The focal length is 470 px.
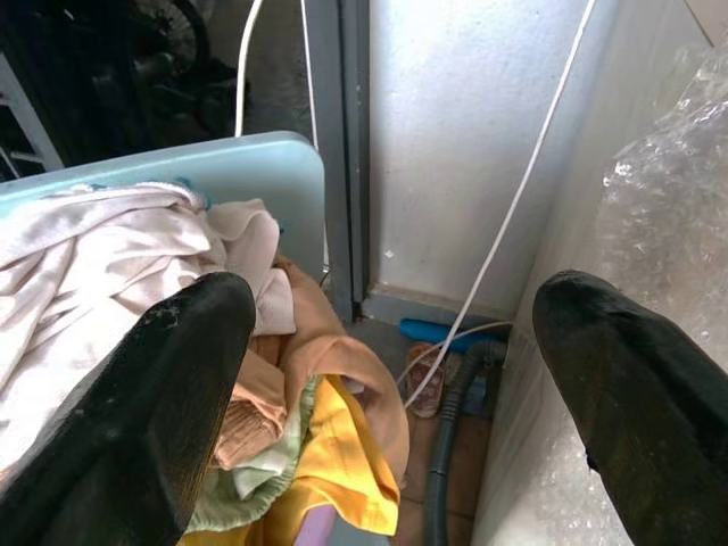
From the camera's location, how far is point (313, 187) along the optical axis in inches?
17.90

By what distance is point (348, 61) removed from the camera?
0.699m

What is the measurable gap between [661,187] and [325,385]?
0.682 ft

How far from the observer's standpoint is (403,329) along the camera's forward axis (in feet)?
3.351

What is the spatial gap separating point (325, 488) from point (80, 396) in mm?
219

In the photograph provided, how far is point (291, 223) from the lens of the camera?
464 millimetres

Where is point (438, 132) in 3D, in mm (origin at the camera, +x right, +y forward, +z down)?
(117, 778, -229)

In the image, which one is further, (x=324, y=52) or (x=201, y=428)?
(x=324, y=52)

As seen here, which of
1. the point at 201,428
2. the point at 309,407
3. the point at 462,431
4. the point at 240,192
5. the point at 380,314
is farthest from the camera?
the point at 380,314

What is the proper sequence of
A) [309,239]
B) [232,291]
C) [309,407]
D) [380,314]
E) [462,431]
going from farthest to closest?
[380,314], [462,431], [309,239], [309,407], [232,291]

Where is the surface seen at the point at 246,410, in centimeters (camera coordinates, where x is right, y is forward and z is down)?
(-6.8, 25.3, 7.9)

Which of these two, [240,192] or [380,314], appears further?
[380,314]

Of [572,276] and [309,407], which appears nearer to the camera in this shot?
[572,276]

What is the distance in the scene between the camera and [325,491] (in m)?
0.250

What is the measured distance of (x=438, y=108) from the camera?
753 millimetres

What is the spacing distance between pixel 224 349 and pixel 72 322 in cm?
17.5

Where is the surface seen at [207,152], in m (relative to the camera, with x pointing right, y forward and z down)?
(-0.140, 0.399, -0.100)

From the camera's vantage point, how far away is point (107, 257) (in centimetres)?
23.3

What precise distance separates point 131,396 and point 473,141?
776 millimetres

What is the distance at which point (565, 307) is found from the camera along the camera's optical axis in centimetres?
9.0

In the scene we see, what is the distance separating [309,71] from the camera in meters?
0.716

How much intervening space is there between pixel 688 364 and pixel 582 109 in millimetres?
722
